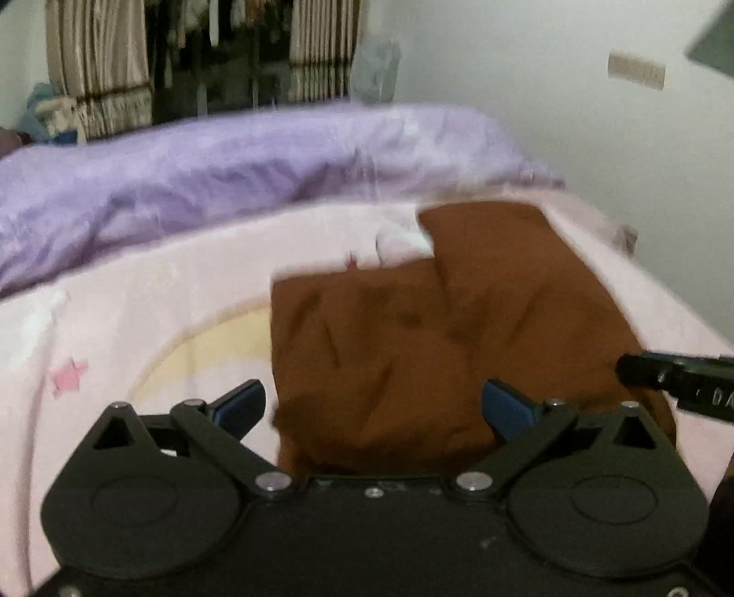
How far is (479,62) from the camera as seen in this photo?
1452 mm

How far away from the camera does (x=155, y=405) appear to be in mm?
232

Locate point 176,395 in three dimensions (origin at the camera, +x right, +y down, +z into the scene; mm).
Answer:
(-166, 79, 243)

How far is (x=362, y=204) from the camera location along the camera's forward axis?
56.5 cm

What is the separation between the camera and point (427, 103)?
195.1 cm

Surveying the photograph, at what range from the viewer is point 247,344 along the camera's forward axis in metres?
0.298

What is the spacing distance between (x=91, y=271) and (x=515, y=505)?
555 mm

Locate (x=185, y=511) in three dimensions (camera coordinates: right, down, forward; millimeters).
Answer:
(-33, 37, 44)

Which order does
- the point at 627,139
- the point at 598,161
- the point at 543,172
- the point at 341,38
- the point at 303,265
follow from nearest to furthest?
the point at 303,265, the point at 543,172, the point at 627,139, the point at 598,161, the point at 341,38

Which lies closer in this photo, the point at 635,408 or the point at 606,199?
the point at 635,408

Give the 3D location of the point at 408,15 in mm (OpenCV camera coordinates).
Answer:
(219, -1980, 1764)

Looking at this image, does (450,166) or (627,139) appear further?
(627,139)

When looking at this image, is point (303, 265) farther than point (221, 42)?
No

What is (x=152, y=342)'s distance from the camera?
0.288m

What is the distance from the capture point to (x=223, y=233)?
0.470 meters

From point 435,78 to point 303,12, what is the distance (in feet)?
3.672

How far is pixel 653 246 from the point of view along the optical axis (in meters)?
0.969

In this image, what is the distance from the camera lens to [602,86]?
93.1cm

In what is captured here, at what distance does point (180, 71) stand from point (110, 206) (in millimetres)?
2896

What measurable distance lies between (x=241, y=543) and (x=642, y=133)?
144.7cm

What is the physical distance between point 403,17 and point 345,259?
2411 millimetres

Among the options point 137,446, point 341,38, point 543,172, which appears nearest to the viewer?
point 137,446

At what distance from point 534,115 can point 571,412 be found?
1.639 meters
